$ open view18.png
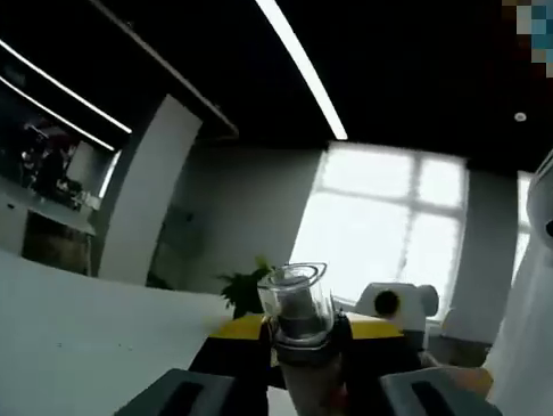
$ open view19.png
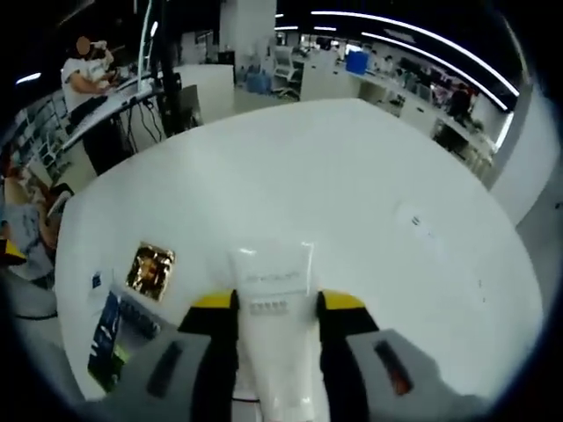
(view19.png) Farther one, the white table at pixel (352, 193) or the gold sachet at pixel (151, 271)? the white table
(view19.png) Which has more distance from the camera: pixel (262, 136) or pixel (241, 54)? pixel (241, 54)
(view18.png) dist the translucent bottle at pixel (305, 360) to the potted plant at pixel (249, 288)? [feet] 3.3 feet
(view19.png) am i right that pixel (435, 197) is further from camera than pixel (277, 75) no
